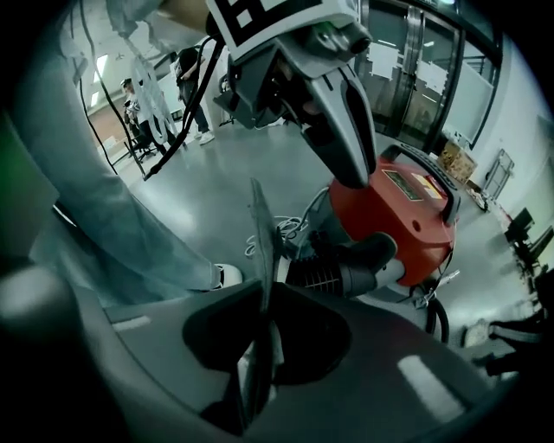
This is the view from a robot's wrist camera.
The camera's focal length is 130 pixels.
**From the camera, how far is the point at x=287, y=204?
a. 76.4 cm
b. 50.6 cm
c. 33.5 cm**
a.

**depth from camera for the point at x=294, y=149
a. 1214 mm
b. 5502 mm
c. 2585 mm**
a.

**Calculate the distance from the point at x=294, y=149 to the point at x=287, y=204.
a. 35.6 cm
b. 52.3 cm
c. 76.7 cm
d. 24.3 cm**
c.

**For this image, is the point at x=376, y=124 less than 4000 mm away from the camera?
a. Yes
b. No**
a.

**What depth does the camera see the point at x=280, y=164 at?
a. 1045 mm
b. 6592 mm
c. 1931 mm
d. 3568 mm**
a.

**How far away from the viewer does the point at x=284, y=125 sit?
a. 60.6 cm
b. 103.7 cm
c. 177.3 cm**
c.

